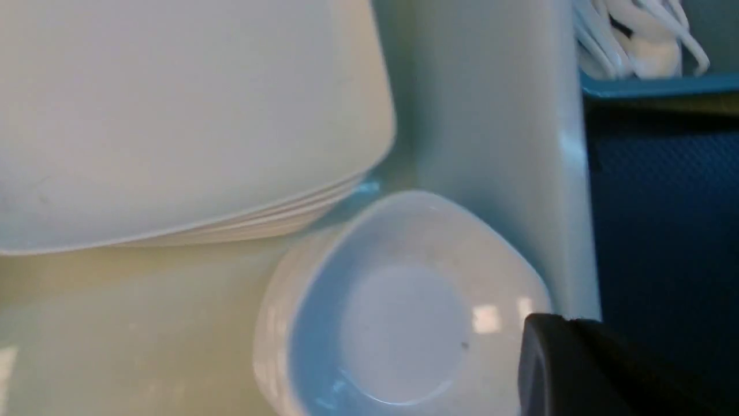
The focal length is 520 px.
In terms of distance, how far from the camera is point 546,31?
0.950ft

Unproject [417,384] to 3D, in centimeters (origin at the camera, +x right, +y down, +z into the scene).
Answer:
(2.2, 8.3, 25.5)

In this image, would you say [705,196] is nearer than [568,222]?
No

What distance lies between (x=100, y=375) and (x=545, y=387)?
0.987 ft

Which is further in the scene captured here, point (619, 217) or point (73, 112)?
point (619, 217)

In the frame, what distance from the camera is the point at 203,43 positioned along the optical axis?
1.000 feet

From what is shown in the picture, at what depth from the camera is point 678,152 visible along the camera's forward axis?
47.2 centimetres

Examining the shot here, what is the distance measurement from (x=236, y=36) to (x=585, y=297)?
0.24 metres

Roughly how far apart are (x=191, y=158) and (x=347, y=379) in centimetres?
14.8

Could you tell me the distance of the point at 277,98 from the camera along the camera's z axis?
31.2cm

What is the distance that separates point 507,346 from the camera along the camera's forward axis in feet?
0.86

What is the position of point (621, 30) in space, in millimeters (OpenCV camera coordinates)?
(222, -164, 467)

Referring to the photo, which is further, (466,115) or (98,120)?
(466,115)

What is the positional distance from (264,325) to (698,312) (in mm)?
381

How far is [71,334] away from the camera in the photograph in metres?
0.31

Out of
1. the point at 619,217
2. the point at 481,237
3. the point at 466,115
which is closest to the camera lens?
the point at 481,237

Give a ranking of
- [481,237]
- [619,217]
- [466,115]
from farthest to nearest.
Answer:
[619,217], [466,115], [481,237]

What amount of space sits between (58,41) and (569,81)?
276 millimetres

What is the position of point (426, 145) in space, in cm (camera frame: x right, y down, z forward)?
(4.2, -5.3, 40.1)

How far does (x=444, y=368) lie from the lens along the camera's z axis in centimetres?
26.2

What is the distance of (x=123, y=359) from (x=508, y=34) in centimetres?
30.3

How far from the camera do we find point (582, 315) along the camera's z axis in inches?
10.43

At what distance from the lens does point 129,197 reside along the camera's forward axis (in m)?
0.28
